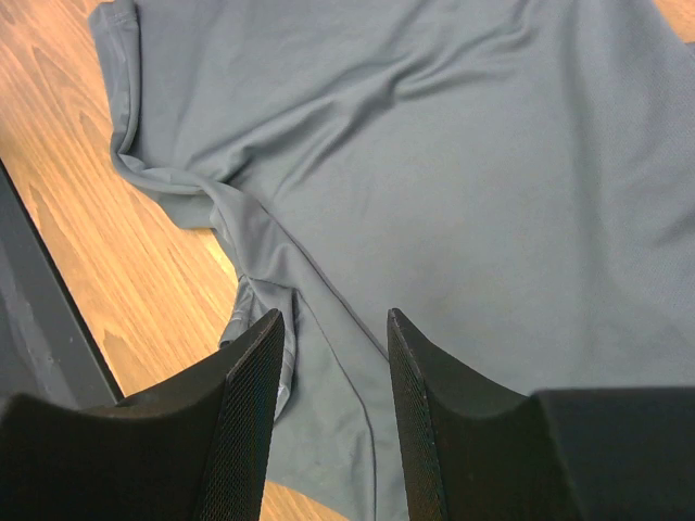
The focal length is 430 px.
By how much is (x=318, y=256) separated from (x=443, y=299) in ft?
0.305

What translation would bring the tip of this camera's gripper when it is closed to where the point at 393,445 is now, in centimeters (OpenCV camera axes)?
(3.3, 9.4, 11.5)

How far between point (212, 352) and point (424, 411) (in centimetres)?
28.6

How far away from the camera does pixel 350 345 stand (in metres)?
0.276

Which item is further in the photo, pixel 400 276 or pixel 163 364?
pixel 163 364

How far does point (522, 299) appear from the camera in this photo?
0.839ft

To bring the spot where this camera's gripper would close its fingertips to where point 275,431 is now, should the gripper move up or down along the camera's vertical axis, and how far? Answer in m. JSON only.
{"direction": "down", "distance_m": 0.100}

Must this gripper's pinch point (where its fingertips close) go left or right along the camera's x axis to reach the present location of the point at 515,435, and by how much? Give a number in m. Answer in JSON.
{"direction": "right", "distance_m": 0.022}

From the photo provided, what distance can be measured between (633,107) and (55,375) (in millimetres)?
501

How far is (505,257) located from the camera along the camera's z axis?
10.29 inches

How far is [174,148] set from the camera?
363mm

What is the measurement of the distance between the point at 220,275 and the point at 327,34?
0.667 feet

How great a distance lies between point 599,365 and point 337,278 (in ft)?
0.551

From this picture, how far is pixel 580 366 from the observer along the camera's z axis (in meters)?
0.241

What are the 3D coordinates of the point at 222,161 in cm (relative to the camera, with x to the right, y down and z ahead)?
(-10.2, -8.0, 33.6)

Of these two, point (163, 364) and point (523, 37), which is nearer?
point (523, 37)

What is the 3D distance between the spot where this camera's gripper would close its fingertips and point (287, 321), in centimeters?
14.6

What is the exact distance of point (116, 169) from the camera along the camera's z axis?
1.212 feet

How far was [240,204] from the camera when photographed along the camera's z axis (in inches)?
12.55

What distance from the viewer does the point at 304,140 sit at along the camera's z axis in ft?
1.047

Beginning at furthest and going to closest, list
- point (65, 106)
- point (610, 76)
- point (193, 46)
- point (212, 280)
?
point (65, 106) → point (193, 46) → point (212, 280) → point (610, 76)

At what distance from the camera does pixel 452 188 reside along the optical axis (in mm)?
277

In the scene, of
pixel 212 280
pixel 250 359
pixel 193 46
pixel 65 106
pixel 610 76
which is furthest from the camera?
pixel 65 106

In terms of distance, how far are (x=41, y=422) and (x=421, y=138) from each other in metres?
0.278

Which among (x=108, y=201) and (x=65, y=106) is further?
(x=65, y=106)

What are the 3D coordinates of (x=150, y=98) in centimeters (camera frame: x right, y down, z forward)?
(-18.1, -14.9, 38.3)

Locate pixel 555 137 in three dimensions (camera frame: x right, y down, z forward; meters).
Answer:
(0.126, -0.077, 0.260)
